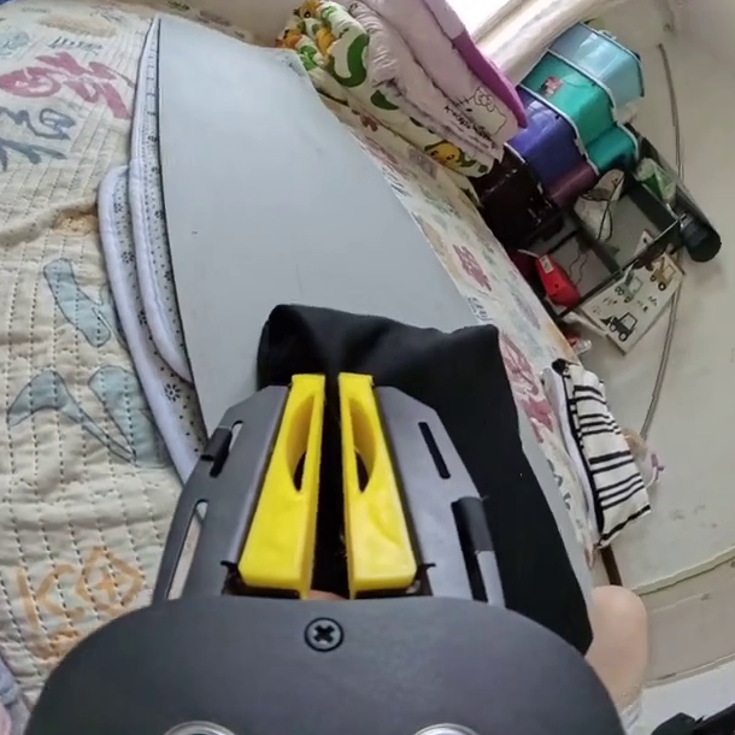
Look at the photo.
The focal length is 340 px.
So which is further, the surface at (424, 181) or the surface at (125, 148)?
The surface at (424, 181) is further.
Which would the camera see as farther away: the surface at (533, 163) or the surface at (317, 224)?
The surface at (533, 163) is farther.
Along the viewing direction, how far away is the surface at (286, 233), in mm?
341 mm from the camera.
